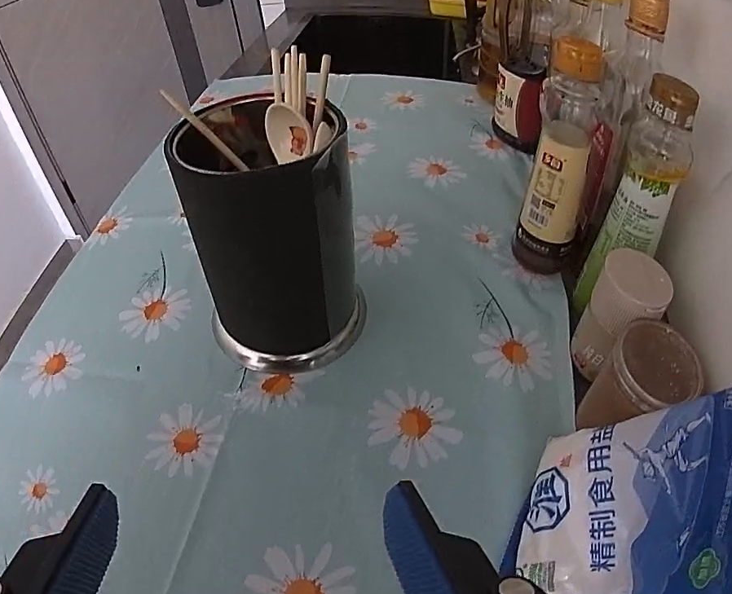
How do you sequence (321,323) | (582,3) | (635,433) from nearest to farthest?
(635,433) → (321,323) → (582,3)

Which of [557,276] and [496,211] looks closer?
[557,276]

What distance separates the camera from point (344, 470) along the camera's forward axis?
0.302 metres

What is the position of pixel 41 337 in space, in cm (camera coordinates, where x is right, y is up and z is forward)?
(-28.7, -3.0, 37.8)

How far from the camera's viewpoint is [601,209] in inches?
14.65

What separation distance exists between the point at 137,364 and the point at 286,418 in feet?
0.431

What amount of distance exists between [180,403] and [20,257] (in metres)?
1.648

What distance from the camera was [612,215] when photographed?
32.9 centimetres

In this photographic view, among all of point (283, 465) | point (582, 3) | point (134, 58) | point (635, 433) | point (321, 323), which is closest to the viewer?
point (635, 433)

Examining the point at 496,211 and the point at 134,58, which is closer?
the point at 496,211

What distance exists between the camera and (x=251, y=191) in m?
0.251

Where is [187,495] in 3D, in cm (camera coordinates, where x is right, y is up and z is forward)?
(-11.1, -12.7, 28.6)

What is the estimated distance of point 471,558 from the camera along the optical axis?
0.287ft

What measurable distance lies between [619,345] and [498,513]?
125mm

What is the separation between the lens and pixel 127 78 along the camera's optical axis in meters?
1.271

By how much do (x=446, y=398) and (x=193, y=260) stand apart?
25.7 cm

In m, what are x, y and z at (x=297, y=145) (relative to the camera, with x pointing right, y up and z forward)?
(-0.040, 0.097, 0.307)

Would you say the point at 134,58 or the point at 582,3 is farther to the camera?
the point at 134,58

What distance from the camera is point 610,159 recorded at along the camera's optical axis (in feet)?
1.124

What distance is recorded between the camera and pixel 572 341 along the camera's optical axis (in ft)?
1.174

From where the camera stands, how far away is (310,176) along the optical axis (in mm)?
257

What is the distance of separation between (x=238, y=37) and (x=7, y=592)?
1.362 meters

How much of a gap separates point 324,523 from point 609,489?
0.169m
